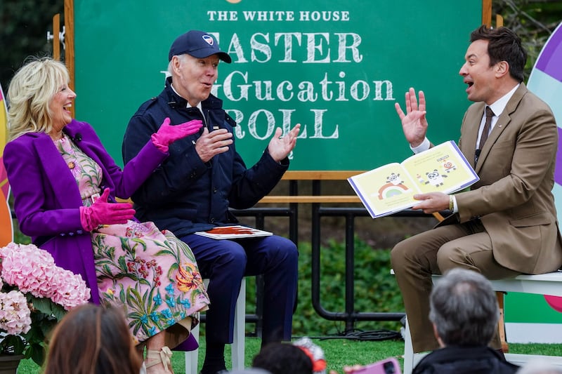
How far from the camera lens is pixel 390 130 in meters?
10.3

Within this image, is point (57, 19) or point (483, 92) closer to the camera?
point (483, 92)

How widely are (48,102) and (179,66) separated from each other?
1.17m

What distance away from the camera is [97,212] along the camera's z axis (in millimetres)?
7207

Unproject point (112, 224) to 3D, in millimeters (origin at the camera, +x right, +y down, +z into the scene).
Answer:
(-713, 157, 7453)

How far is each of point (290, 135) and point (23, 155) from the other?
184cm

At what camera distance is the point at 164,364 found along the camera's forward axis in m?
7.20

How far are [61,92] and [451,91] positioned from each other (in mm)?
3216

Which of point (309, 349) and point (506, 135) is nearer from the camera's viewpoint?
point (309, 349)

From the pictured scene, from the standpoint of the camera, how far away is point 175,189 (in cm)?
823

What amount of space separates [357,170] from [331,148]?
20 cm

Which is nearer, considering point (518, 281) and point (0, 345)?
point (0, 345)

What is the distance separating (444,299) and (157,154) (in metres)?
3.17

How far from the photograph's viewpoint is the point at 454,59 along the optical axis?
1027 cm

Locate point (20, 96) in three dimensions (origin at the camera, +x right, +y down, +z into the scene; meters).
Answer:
(-1.13, -0.39, 7.66)

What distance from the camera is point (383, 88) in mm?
10289

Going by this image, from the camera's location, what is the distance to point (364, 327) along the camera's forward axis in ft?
47.2

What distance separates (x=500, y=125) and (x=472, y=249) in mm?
663

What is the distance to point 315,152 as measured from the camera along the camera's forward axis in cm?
1030

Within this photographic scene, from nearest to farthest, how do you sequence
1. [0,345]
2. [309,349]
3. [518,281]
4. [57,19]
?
[309,349], [0,345], [518,281], [57,19]

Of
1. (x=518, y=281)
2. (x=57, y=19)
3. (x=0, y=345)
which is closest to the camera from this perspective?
(x=0, y=345)

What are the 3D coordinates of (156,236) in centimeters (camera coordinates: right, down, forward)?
(-54, 22, 770)

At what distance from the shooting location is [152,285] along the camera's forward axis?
7387mm
